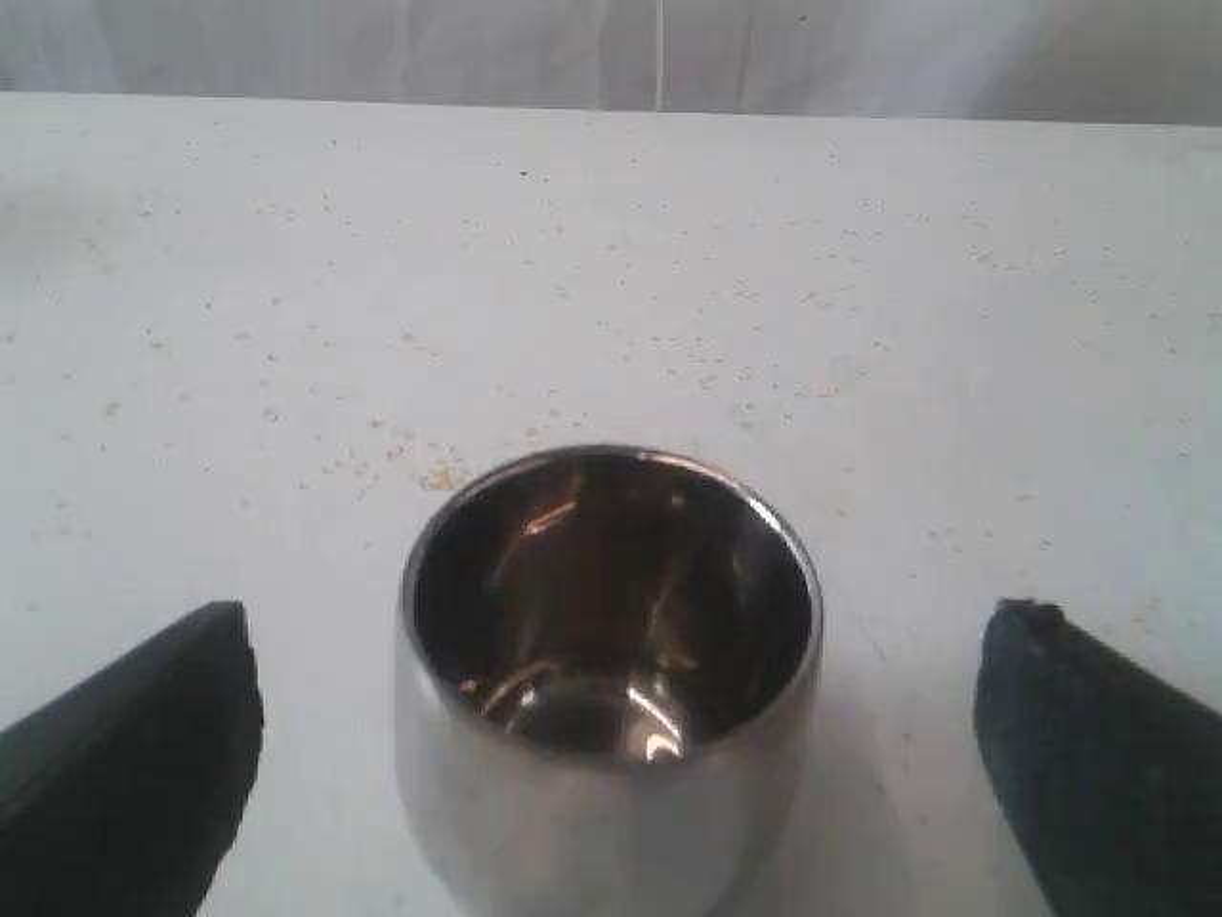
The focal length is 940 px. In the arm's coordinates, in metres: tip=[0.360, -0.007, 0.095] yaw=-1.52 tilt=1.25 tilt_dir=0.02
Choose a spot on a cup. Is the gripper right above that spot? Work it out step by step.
Cup: at (611, 671)
Where the gripper would land: (599, 778)
Error right in the image ≈ 0.008 m
Error up in the image ≈ 0.052 m
Image right, in the arm's axes = (cos(yaw), sin(yaw)) = (cos(-1.52), sin(-1.52)) = (0.051, -0.999)
Image up, in the arm's axes = (-sin(yaw), cos(yaw)) = (0.999, 0.051)
Move = error right × image right + error up × image up = 0.008 × (0.051, -0.999) + 0.052 × (0.999, 0.051) = (0.052, -0.005) m
New position = tip + move = (0.360, -0.007) + (0.052, -0.005) = (0.412, -0.012) m
Length of the move = √(0.052² + (-0.005)²) = 0.052 m
Lined up (within 0.02 m)? 0.052 ≥ 0.02, so no
